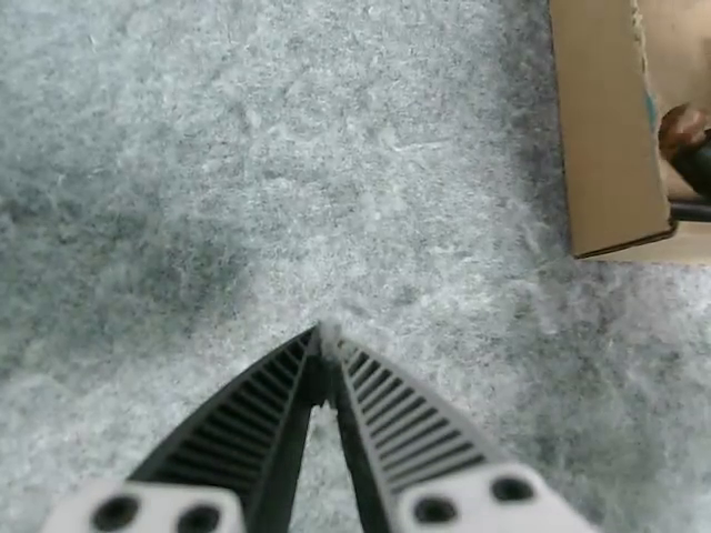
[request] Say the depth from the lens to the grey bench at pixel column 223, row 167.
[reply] ~18.1 centimeters
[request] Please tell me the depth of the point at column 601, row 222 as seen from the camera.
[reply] ~18.6 centimeters
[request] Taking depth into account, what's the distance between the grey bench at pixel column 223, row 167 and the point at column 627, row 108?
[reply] ~14.3 centimeters
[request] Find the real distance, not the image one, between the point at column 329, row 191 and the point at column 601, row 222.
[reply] ~10.2 centimeters
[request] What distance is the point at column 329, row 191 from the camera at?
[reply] ~18.7 centimeters
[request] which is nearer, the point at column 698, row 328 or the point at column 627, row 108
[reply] the point at column 627, row 108
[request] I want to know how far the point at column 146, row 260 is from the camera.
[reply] ~16.9 centimeters
